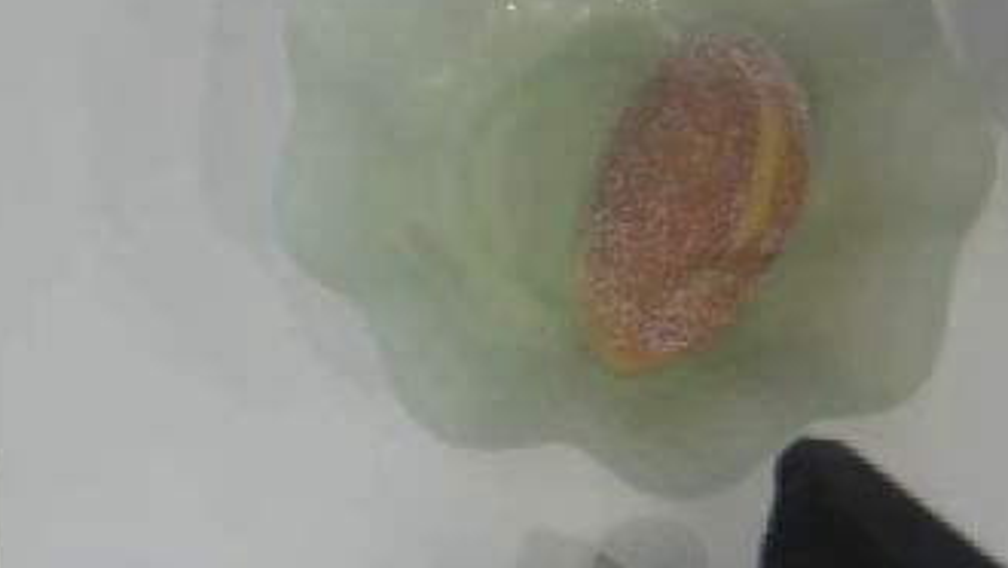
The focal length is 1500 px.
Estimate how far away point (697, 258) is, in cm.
44.7
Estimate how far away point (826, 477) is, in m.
0.109
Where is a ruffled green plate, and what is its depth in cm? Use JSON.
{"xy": [478, 38], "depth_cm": 51.9}
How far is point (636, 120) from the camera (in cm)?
45.7
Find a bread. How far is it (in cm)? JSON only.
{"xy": [701, 190], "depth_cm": 44.5}
